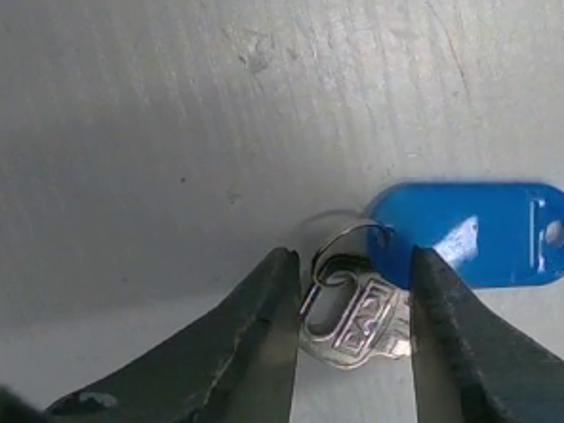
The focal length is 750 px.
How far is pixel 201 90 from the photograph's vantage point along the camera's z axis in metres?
0.14

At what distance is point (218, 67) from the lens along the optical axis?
141 mm

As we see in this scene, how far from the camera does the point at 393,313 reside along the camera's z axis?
159mm

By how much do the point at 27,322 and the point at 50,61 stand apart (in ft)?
0.16

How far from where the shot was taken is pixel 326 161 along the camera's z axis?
5.86 inches

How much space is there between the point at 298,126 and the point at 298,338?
0.134 ft

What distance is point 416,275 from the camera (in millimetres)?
130

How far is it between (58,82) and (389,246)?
0.230 ft

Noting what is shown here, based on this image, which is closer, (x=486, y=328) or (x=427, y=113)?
(x=486, y=328)

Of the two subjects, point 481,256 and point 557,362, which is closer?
point 557,362

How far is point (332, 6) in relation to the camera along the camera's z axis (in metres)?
0.14

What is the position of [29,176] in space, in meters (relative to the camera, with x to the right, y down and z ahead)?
(-0.046, -0.007, 0.142)

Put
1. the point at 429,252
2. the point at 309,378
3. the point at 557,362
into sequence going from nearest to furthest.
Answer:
1. the point at 557,362
2. the point at 429,252
3. the point at 309,378

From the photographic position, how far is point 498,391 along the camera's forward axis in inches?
3.02

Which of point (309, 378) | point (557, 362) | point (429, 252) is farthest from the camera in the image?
point (309, 378)

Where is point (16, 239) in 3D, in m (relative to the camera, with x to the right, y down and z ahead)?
(-0.049, 0.005, 0.144)

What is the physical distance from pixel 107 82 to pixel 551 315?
107mm

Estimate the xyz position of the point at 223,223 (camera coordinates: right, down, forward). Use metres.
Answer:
(-0.011, 0.002, 0.149)

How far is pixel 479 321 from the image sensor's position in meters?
0.10

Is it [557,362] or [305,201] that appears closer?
[557,362]

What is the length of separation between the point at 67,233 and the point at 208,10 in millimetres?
49

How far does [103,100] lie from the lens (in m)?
0.14
